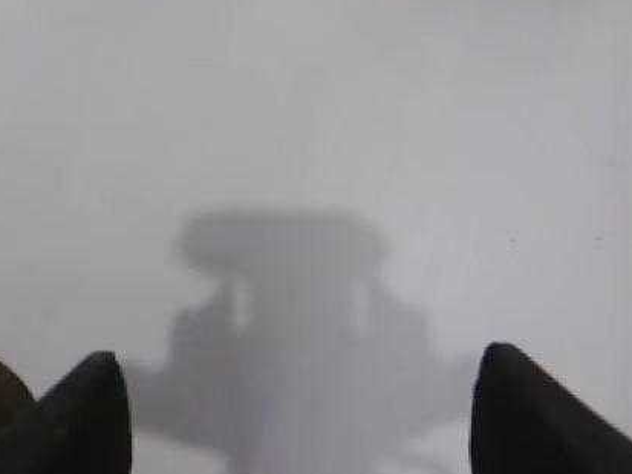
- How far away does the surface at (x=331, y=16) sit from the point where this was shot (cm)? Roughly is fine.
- 37 cm
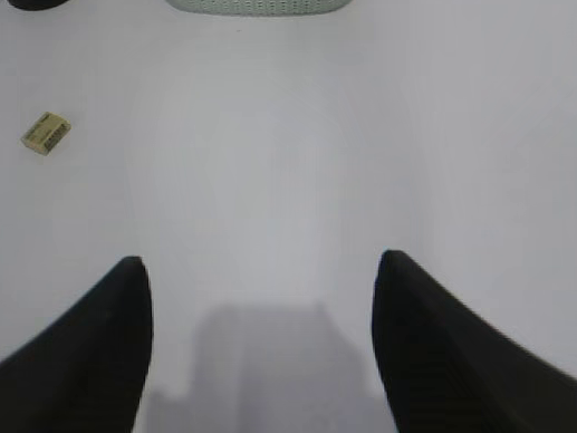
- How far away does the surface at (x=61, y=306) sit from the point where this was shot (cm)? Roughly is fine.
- 35 cm
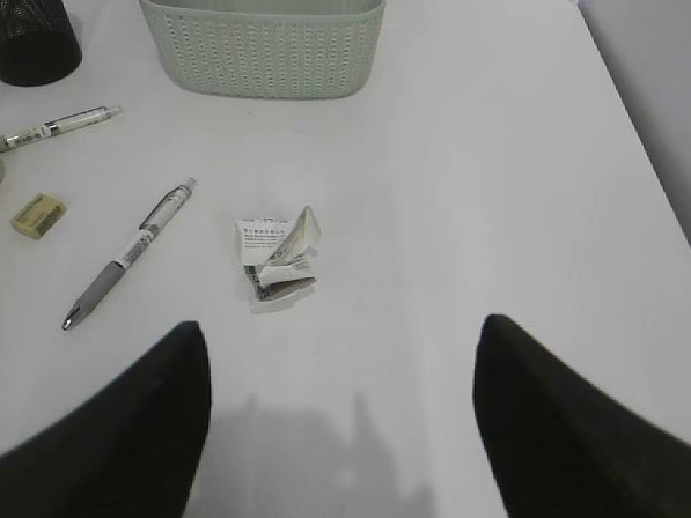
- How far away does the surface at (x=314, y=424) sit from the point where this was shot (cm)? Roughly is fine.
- 34 cm
